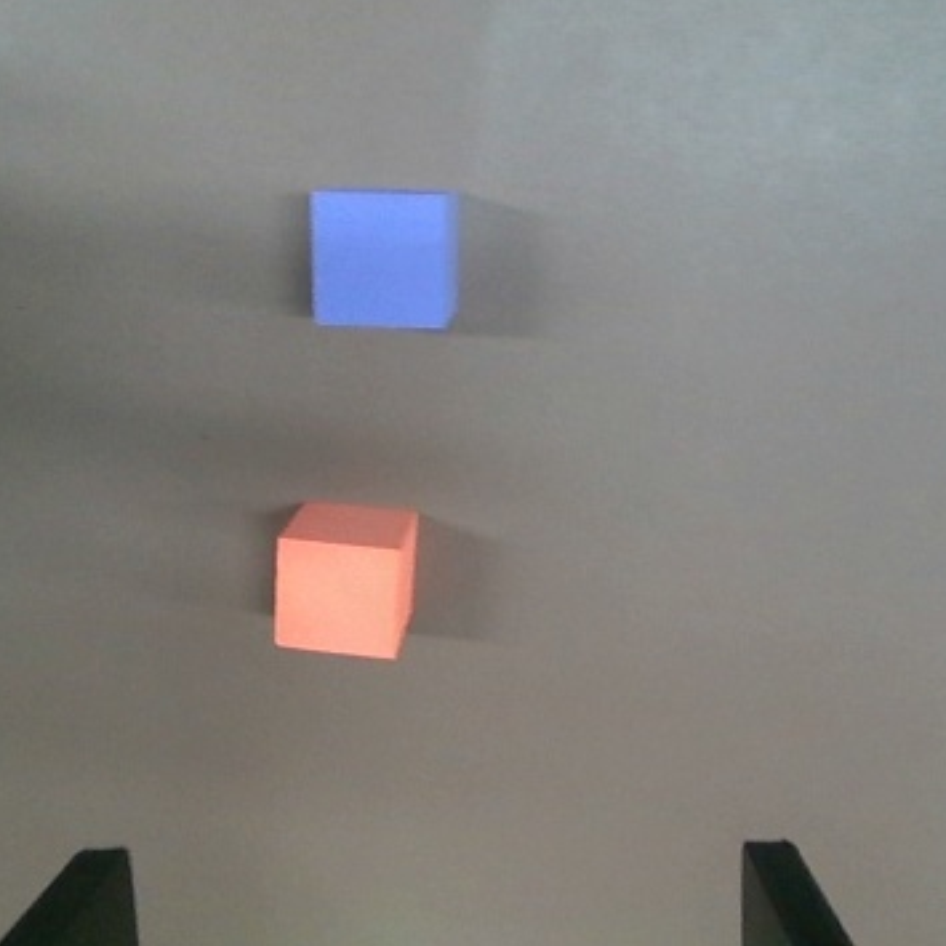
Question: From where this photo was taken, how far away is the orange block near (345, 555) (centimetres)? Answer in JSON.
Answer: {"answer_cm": 51.6}

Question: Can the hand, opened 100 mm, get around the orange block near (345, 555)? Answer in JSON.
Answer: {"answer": true}

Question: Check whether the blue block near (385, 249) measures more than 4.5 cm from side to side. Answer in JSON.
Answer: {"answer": true}

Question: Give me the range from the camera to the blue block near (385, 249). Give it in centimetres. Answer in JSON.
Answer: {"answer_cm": 46.6}

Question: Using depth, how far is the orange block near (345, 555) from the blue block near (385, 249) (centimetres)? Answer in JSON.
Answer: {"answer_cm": 15.2}

